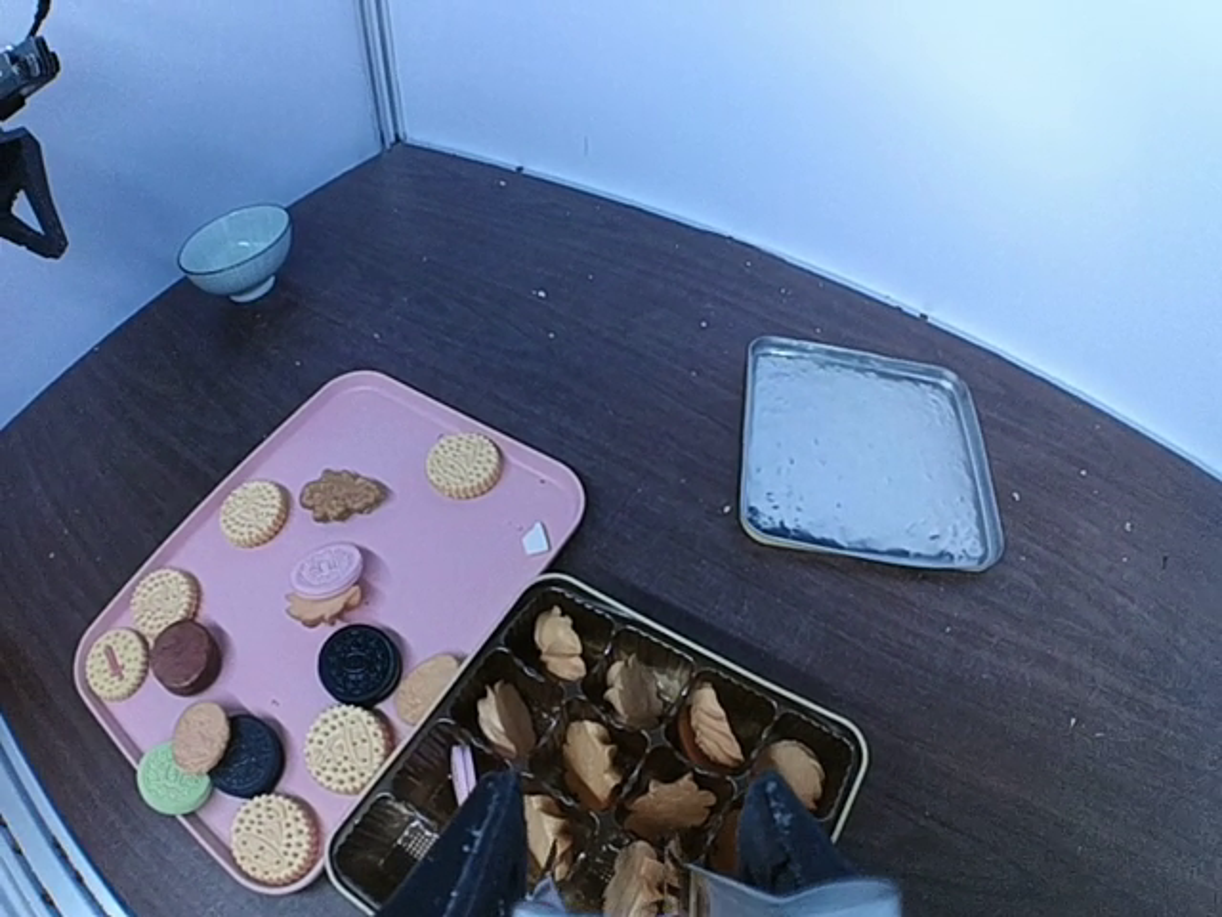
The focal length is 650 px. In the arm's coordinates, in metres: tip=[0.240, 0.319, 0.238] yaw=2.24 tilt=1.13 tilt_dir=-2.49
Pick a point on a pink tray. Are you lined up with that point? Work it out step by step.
Pink tray: at (447, 564)
Going straight down, the gripper lands at: (618, 873)
Gap right in the picture ≈ -0.099 m
Gap up in the picture ≈ 0.171 m
Picture right, in the arm's axes = (cos(yaw), sin(yaw)) = (cos(2.24), sin(2.24)) = (-0.620, 0.784)
Picture up, in the arm's axes = (-sin(yaw), cos(yaw)) = (-0.784, -0.620)
Move = gap right * picture right + gap up * picture up = -0.099 * (-0.620, 0.784) + 0.171 * (-0.784, -0.620) = (-0.073, -0.184) m
New position = tip + move = (0.240, 0.319) + (-0.073, -0.184) = (0.167, 0.135) m
Distance to move = sqrt((-0.073)^2 + (-0.184)^2) = 0.198 m
Lined up (within 0.02 m)? 0.198 >= 0.02, so no
